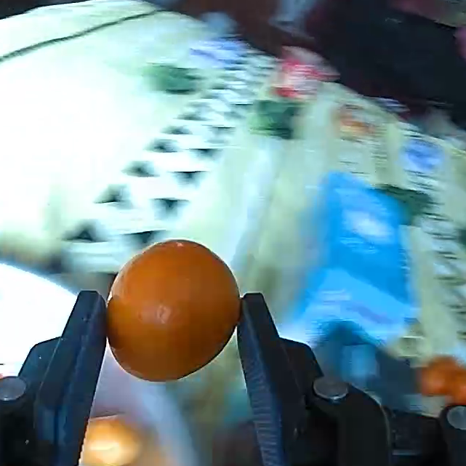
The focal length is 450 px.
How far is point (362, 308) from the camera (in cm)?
31.5
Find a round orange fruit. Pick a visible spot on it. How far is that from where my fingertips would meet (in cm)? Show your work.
Where the fingertips would meet: pixel (175, 306), depth ≈ 13.1 cm
Round orange fruit: pixel (175, 296), depth ≈ 11.8 cm
Ahead = object depth - fingertip depth = 11.8 - 13.1 = -1.3 cm
Right of the fingertips ≈ 0.0 cm
Down from the fingertips ≈ -0.6 cm
Distance = sqrt(ahead^2 + right^2 + down^2) = sqrt((-1.3)^2 + 0.0^2 + (-0.6)^2) = 1.4 cm
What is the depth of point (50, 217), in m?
0.46
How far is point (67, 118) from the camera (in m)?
0.63
